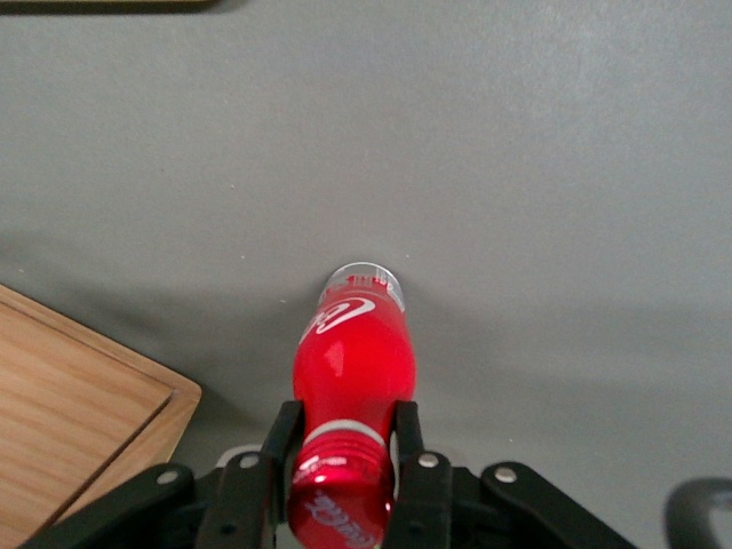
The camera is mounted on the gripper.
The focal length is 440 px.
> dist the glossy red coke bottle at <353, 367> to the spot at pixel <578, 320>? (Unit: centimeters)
20.1
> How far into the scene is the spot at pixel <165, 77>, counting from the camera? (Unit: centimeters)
26.4
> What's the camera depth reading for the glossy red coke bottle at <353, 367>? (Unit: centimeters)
16.5
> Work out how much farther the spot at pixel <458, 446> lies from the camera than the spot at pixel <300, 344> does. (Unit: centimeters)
12.9
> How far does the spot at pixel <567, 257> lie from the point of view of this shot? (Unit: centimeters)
29.1
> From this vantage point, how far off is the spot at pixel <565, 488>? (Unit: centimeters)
33.2
